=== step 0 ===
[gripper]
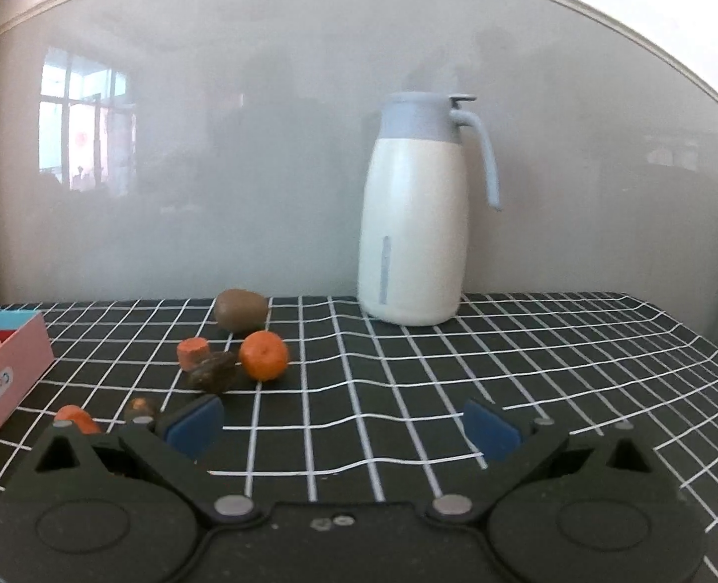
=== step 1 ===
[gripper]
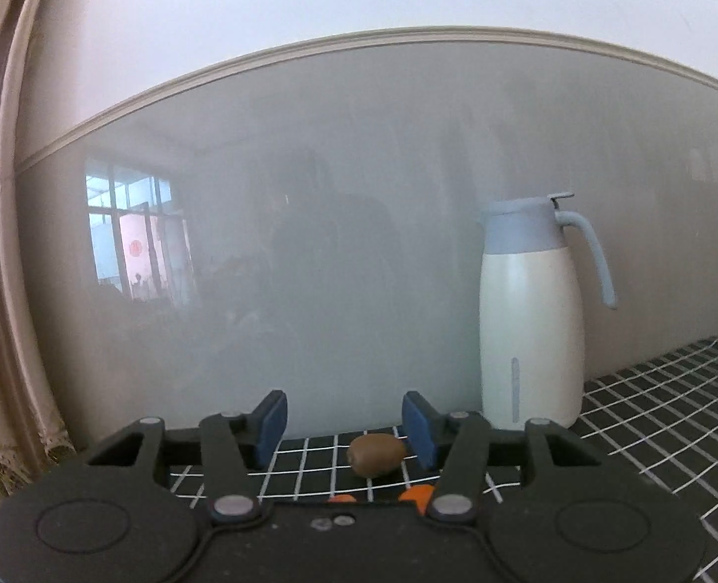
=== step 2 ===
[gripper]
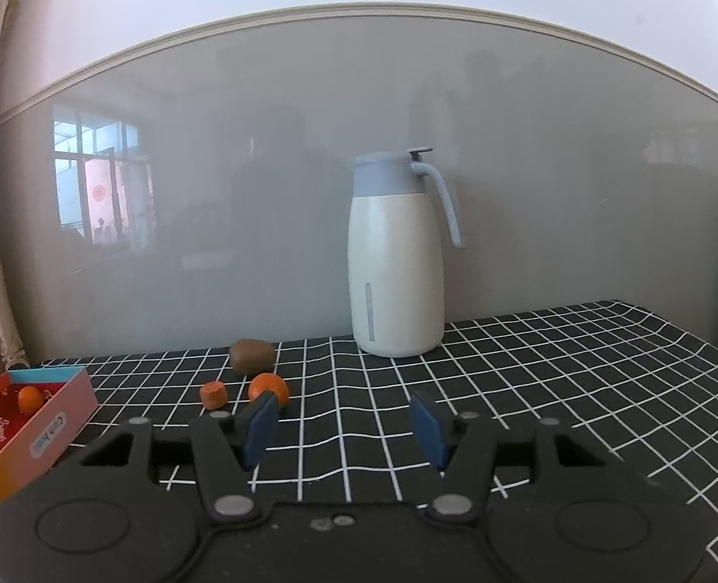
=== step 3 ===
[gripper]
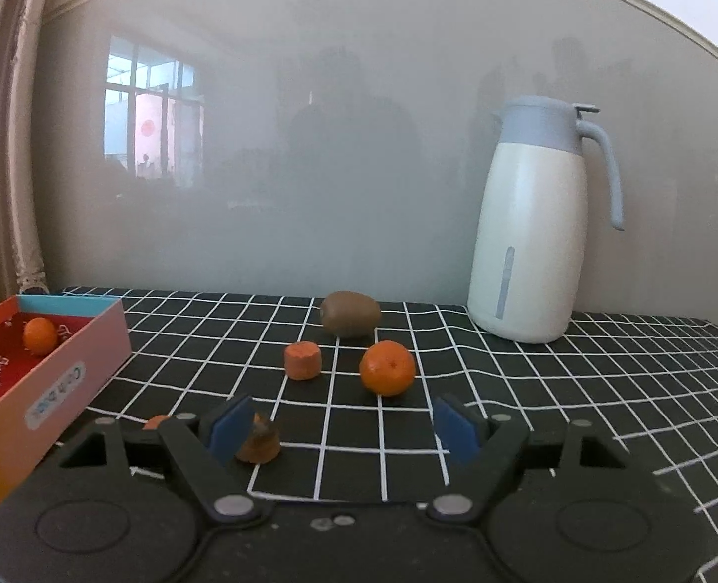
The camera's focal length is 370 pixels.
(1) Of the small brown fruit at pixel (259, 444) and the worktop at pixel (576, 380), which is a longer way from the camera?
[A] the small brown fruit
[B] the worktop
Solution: B
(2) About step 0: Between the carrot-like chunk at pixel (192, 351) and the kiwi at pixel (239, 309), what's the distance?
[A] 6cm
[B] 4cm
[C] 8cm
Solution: C
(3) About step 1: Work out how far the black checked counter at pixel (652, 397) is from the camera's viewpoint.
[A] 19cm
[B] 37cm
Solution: B
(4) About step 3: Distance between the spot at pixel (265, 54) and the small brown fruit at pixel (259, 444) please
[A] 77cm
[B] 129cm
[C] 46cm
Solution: C
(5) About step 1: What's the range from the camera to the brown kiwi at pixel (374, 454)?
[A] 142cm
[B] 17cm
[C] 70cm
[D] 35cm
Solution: D
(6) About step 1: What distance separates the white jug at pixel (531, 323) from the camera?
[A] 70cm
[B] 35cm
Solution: B
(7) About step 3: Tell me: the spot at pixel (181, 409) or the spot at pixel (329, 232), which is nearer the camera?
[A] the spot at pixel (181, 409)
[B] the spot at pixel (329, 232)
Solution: A
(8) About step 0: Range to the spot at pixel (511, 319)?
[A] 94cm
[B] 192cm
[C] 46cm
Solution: C
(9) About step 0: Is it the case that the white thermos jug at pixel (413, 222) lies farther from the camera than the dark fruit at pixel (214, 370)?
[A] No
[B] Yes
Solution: B
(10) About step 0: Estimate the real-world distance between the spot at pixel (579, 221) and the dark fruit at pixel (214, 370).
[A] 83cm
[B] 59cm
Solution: B
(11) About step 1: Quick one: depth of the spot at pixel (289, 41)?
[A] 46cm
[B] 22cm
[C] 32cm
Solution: A
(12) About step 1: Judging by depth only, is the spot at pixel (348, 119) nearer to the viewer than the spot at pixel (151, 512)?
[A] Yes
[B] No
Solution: B
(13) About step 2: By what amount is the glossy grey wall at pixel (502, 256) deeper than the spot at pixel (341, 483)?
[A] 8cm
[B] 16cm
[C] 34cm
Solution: C
